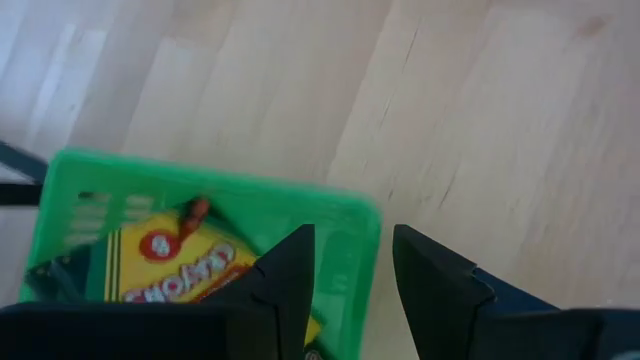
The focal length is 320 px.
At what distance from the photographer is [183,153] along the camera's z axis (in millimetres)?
198

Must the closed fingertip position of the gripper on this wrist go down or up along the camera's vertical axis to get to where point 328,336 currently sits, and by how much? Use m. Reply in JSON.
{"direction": "down", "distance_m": 0.056}

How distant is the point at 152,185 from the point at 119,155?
85 millimetres

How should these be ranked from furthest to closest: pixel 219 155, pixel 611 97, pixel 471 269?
1. pixel 219 155
2. pixel 611 97
3. pixel 471 269

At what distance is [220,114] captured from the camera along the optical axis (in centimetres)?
19.3

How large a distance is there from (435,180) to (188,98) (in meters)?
0.15

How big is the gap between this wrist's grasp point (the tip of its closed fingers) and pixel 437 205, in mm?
62

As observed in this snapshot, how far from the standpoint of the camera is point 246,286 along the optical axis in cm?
6.4

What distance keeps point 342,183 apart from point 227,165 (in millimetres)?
70

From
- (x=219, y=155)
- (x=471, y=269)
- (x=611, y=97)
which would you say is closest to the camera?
(x=471, y=269)

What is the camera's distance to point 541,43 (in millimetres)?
148

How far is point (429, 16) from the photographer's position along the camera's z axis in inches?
6.46

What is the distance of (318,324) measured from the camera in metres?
0.16

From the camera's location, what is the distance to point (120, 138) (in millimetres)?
214

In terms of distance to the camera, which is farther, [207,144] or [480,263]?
[207,144]

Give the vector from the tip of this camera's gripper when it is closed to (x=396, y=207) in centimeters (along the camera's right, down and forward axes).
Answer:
(2.6, -0.7, 4.9)

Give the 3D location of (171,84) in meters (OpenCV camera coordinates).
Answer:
(-0.097, -0.063, 0.207)

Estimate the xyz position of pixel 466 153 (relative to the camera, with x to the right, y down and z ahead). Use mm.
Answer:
(68, -14, 152)

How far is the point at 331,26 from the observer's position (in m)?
0.18

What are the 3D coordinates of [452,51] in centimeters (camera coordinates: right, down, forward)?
(6.4, -6.5, 15.9)

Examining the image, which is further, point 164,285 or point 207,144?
point 207,144

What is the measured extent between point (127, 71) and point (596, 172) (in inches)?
10.74

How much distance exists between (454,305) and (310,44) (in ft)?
0.52

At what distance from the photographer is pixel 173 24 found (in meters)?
0.21

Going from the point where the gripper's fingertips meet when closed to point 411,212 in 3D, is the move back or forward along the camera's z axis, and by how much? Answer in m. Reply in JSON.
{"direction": "forward", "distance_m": 0.046}

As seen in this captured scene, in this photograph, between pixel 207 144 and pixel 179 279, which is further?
pixel 207 144

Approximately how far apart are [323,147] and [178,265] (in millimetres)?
90
